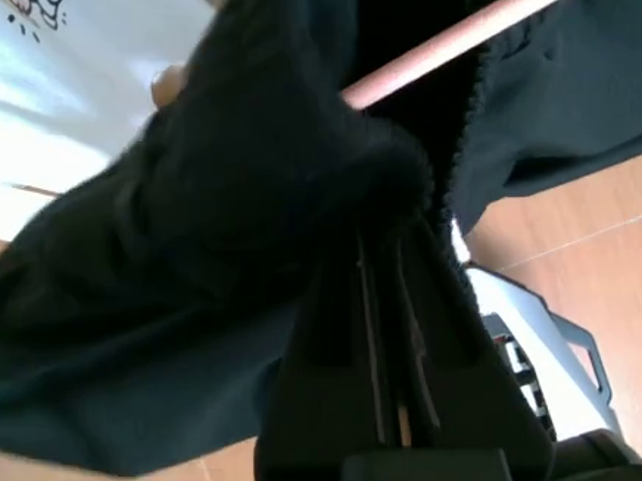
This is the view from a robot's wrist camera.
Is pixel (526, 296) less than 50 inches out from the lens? yes
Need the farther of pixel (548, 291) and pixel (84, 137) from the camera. pixel (548, 291)
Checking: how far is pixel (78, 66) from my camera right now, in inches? 21.8 inches
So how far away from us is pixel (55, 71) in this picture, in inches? 19.4 inches
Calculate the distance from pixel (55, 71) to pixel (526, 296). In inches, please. 33.0 inches
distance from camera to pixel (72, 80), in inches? 20.6 inches
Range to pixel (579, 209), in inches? 45.2 inches
